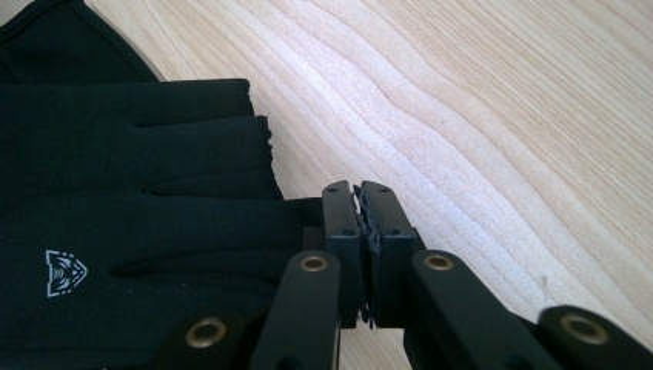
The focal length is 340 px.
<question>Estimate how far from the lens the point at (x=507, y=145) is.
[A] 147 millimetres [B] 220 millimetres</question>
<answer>[A] 147 millimetres</answer>
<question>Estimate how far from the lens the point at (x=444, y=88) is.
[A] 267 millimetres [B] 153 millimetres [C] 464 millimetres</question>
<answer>[B] 153 millimetres</answer>
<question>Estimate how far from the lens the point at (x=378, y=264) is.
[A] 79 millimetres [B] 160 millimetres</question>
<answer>[A] 79 millimetres</answer>
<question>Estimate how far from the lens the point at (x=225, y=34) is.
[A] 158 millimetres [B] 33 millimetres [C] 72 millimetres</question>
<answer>[A] 158 millimetres</answer>
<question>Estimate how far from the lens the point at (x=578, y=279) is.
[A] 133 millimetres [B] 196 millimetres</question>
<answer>[A] 133 millimetres</answer>
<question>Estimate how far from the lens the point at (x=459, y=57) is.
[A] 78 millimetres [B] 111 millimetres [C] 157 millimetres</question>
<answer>[C] 157 millimetres</answer>
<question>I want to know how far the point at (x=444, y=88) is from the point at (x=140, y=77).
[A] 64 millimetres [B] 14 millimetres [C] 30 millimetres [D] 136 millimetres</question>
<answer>[D] 136 millimetres</answer>
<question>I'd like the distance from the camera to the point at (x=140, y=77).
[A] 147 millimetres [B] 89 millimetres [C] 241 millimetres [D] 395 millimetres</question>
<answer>[A] 147 millimetres</answer>
